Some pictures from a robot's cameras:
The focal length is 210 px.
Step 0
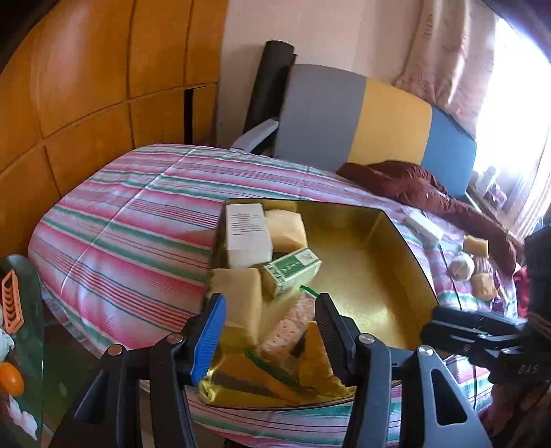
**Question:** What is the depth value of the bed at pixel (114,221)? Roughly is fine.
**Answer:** 316 millimeters

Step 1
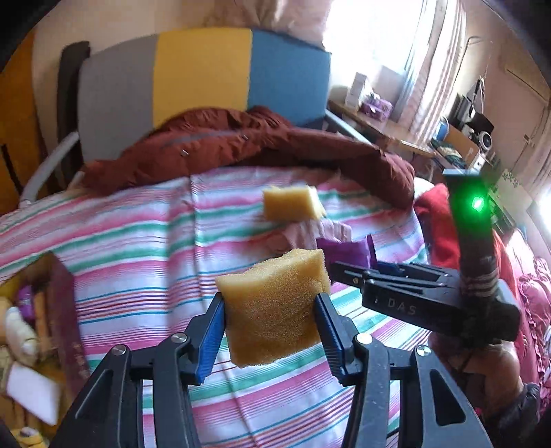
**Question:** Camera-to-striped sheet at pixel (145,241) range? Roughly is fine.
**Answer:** 252 millimeters

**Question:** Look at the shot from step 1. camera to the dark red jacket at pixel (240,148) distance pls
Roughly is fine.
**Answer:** 361 millimeters

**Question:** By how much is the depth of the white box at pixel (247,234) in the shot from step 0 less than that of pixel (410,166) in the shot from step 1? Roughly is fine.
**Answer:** 222 millimeters

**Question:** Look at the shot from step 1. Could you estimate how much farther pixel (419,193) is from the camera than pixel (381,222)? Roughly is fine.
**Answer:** 85 millimeters

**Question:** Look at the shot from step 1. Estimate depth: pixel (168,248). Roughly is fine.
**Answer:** 259 millimeters

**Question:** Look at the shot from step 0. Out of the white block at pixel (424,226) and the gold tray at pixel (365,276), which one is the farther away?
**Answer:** The white block

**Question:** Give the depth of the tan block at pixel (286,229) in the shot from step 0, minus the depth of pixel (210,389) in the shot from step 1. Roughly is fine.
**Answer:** 137 millimeters

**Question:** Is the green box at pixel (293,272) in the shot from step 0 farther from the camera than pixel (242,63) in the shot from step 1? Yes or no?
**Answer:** No

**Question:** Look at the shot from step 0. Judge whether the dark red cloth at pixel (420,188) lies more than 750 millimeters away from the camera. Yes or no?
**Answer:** No

